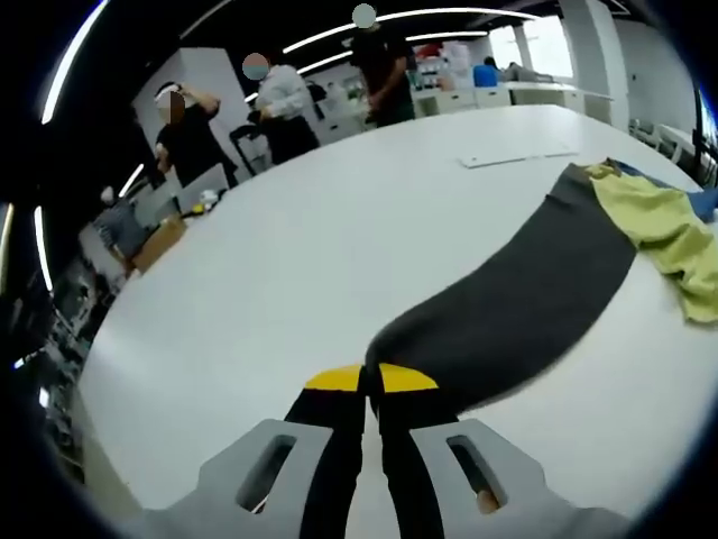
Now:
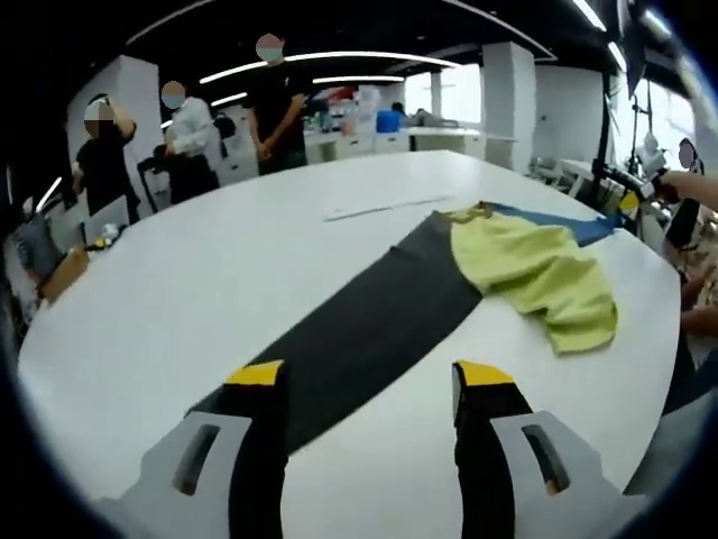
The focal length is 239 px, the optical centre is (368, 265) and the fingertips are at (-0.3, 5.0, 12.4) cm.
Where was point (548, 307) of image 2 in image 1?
[684, 270]
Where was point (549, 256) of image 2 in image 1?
[682, 222]
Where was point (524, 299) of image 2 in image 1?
[664, 260]
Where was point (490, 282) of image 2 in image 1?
[642, 239]
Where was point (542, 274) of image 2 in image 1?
[677, 239]
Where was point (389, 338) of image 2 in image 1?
[571, 287]
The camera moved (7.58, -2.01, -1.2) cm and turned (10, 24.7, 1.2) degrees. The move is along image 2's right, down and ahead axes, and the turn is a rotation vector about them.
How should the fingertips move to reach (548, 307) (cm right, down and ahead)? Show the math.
Match in image 1: (684, 270)
Lens distortion: too large to triangulate
Depth: about 19.9 cm
Right of the camera: about 19.2 cm
Down from the camera: about 4.5 cm
From the fingertips = (right, down, depth) - fingertips = (19.2, 4.5, 19.9) - (-0.3, 5.0, 12.4) = (19.5, -0.5, 7.5) cm
Is that point where the fingertips would close? no
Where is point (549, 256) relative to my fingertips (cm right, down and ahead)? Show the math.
Match in image 1: (682, 222)
Lens distortion: too large to triangulate
Depth: about 21.9 cm
Right of the camera: about 21.0 cm
Down from the camera: about -1.0 cm
From the fingertips = (right, down, depth) - fingertips = (21.0, -1.0, 21.9) - (-0.3, 5.0, 12.4) = (21.3, -6.0, 9.5) cm
Is that point where the fingertips would close? no
